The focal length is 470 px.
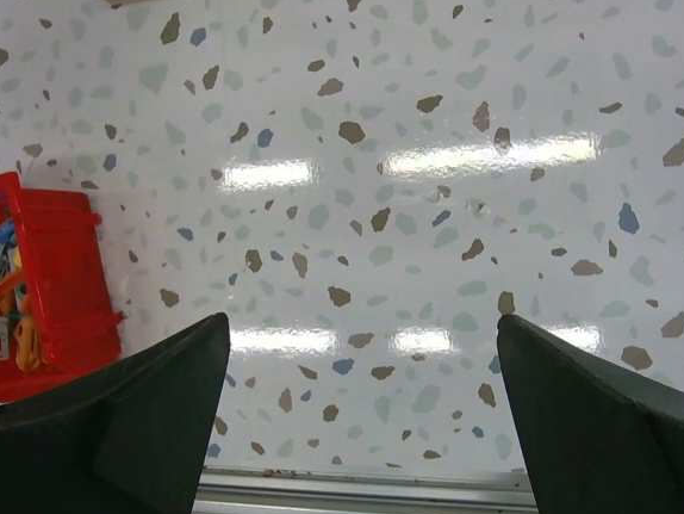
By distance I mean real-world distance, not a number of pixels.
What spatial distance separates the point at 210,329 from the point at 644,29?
345mm

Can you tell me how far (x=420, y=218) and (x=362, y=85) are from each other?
11.0cm

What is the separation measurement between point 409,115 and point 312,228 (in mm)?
114

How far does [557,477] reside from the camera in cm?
10.0

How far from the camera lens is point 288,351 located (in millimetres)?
389

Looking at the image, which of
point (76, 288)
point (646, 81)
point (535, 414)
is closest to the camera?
point (535, 414)

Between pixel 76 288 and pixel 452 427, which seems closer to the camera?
pixel 452 427

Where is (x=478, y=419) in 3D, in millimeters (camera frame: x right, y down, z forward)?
(106, 125, 354)

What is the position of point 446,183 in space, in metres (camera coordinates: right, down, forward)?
(0.078, -0.055, 0.348)

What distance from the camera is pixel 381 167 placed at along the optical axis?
0.359 meters

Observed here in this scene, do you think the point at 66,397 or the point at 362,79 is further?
the point at 362,79

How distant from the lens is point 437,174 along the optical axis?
0.349 m

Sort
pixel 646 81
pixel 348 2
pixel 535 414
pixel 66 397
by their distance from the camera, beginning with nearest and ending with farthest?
pixel 66 397 < pixel 535 414 < pixel 646 81 < pixel 348 2

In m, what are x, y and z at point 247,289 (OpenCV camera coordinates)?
(-0.078, 0.027, 0.394)

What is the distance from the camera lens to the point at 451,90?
1.122 ft

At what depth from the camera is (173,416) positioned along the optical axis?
108 millimetres

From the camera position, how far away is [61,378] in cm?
39.4

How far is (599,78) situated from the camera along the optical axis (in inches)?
12.45

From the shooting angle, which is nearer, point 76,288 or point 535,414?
point 535,414

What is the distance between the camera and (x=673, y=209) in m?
0.310

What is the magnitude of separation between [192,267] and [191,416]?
0.302 meters

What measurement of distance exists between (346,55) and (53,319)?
296mm
